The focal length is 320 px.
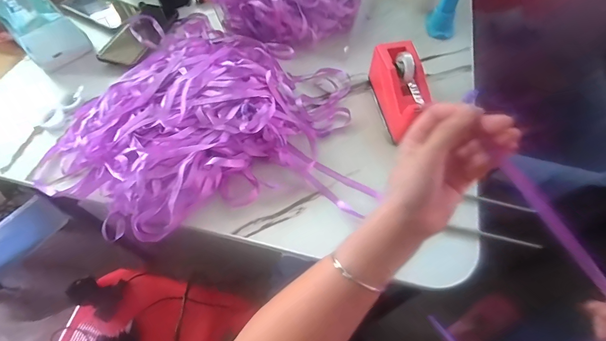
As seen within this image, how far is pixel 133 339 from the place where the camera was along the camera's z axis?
53.2cm

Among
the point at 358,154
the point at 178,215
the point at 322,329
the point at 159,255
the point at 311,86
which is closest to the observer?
the point at 322,329

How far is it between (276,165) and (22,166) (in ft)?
1.23

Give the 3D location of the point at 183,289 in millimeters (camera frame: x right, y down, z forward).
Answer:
(-226, 224, 595)

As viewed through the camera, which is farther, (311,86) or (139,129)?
(311,86)

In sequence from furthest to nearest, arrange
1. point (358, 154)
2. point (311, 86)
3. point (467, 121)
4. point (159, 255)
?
point (159, 255), point (311, 86), point (358, 154), point (467, 121)

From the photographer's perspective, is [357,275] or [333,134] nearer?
[357,275]

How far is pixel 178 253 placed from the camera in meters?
1.05

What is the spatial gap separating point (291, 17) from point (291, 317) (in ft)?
1.50

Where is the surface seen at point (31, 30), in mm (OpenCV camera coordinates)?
(-440, -226, 504)

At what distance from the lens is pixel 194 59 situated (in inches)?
19.56

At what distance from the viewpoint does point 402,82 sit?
17.78 inches

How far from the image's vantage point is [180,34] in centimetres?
58.0

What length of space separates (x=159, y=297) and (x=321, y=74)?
0.49 m

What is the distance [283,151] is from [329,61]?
0.24 metres

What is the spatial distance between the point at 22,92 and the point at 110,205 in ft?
1.09

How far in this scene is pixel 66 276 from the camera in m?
1.15

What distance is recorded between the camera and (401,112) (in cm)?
43.8

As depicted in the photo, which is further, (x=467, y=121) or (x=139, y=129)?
(x=139, y=129)

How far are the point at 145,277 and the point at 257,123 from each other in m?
0.41

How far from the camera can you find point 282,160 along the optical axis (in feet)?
1.42

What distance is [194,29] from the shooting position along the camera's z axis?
23.19 inches

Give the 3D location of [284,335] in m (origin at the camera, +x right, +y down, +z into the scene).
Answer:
(-0.017, 0.146, 0.279)
